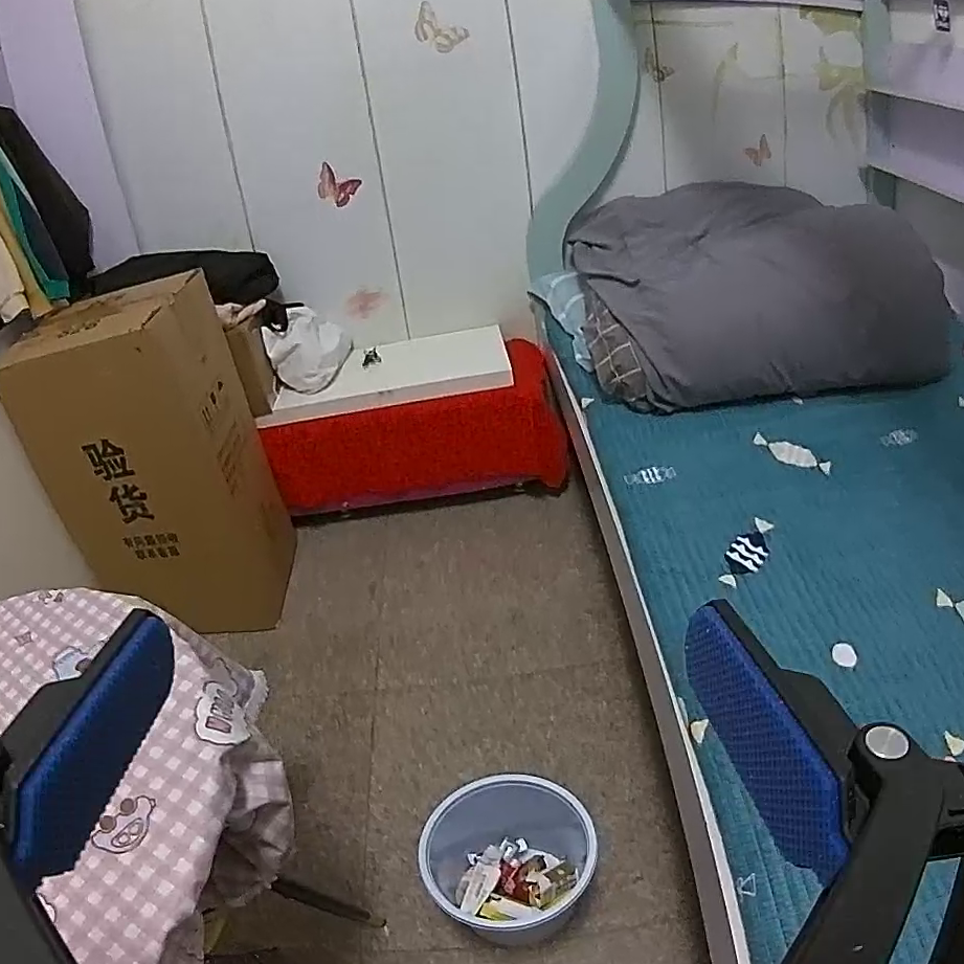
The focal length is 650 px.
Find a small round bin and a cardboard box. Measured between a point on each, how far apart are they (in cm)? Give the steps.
Small round bin: pixel (487, 810), depth ≈ 87.1 cm
Cardboard box: pixel (248, 352), depth ≈ 161.4 cm
Offset across the image ≈ 96.4 cm
Depth offset = 161.4 - 87.1 = 74.3 cm
Distance = sqrt(offset across the image^2 + depth offset^2) = sqrt(96.4^2 + 74.3^2) = 121.7 cm
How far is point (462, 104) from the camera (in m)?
1.581
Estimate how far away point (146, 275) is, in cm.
160.1
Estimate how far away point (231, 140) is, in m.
1.614
